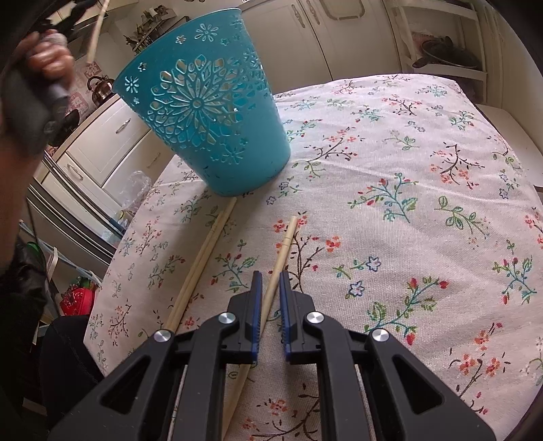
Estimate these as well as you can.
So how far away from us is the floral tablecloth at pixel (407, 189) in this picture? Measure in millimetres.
128 mm.

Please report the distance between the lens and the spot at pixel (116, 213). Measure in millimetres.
916 mm.

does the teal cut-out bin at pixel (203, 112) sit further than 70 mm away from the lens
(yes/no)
Yes.

